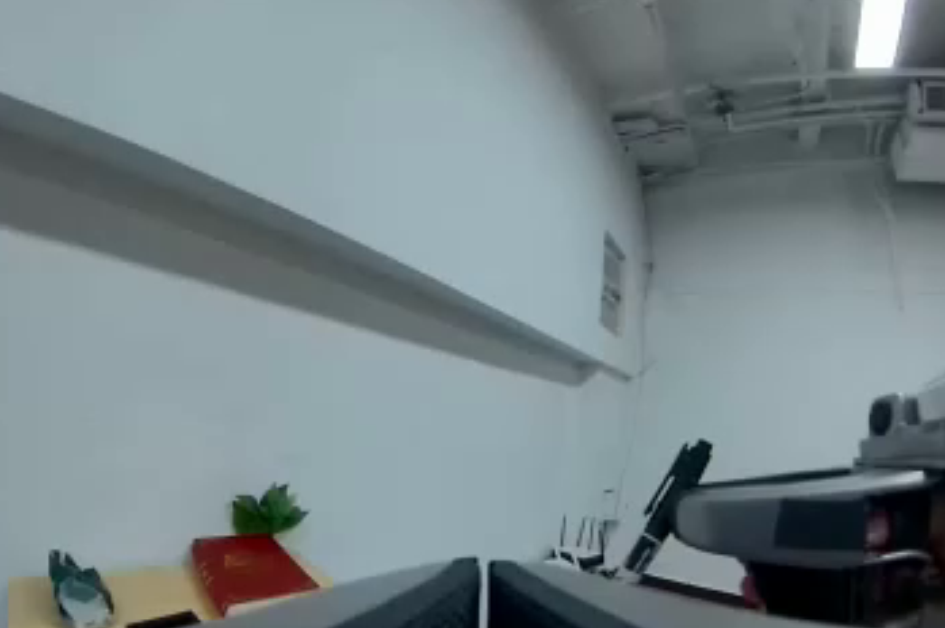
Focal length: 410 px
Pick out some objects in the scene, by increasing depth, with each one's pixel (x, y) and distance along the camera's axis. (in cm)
- red book: [239, 572]; 66.1 cm
- green potted plant: [274, 512]; 87.1 cm

